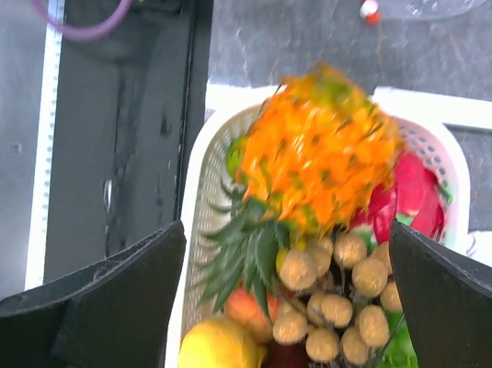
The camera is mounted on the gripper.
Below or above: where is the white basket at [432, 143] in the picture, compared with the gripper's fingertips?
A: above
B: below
A

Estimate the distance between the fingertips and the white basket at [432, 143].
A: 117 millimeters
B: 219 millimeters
B

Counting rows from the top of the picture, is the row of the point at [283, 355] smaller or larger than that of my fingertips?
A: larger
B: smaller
A

